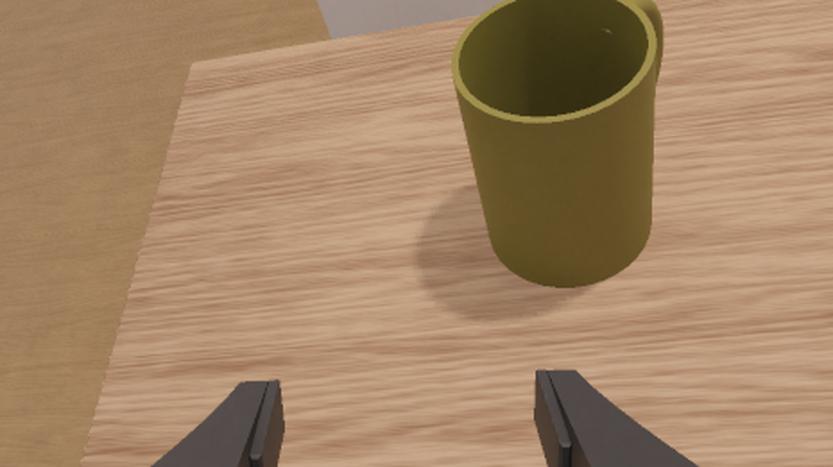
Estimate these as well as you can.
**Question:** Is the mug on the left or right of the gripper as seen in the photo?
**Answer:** right

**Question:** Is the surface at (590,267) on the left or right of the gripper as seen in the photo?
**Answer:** right

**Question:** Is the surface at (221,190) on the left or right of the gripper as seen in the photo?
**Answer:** left

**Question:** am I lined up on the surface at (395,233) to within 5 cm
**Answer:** no

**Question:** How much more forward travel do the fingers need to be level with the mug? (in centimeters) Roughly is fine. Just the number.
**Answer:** 19

